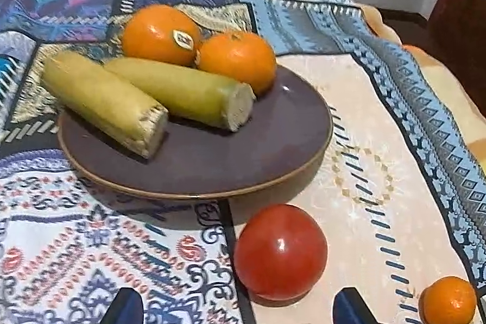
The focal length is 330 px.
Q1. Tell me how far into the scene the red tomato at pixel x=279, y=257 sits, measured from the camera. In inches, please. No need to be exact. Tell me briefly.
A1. The camera is 6 in from the red tomato at pixel x=279, y=257.

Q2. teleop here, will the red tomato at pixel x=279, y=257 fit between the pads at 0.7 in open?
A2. No

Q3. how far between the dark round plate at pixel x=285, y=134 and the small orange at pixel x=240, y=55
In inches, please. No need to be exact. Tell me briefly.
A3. Approximately 3 in.

